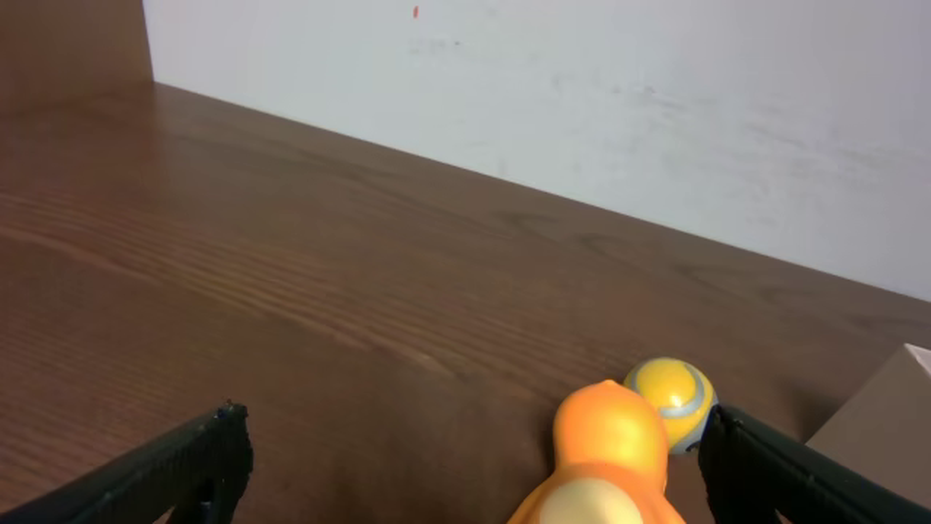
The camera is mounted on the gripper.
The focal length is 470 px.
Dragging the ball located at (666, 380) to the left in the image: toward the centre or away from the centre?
toward the centre
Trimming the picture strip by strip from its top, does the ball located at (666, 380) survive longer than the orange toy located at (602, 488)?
no
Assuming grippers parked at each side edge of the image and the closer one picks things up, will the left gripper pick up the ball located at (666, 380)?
no
